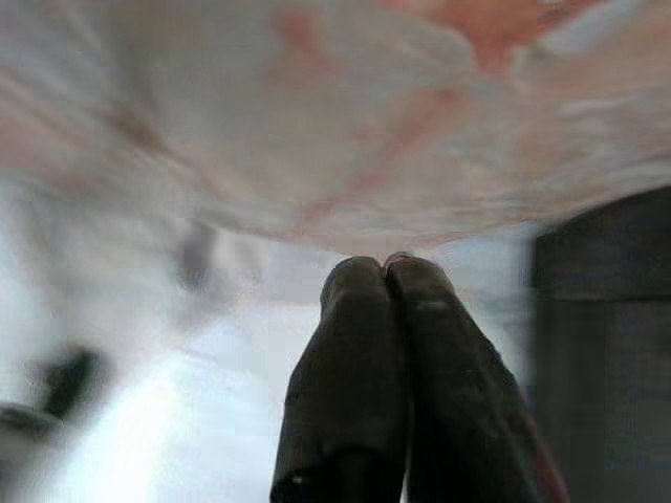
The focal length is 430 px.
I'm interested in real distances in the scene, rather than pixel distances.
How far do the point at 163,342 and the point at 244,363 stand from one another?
5.25 inches

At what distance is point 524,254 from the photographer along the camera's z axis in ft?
2.861

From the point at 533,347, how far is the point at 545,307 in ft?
0.286

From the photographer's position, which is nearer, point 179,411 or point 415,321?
point 415,321

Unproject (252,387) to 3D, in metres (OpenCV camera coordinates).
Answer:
(-0.138, 0.233, 0.695)

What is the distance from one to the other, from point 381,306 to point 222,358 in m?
0.664

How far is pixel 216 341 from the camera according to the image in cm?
67.9

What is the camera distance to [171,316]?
63.8 cm

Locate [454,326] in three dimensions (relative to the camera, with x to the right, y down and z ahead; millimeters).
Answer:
(19, 13, 66)

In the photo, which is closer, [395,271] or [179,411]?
[395,271]

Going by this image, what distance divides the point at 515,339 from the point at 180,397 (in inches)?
25.39

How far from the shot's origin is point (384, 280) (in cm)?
8.4

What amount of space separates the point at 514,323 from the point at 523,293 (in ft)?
0.214

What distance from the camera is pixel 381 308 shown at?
70mm

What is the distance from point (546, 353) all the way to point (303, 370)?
3.025 feet

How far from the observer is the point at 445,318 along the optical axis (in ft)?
0.222

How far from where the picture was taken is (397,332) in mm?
67

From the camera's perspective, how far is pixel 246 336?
27.20 inches

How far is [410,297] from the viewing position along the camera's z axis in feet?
0.241

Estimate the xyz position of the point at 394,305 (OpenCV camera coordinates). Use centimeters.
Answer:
(1.0, 1.0, 7.4)

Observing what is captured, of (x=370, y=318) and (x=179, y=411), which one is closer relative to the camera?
(x=370, y=318)
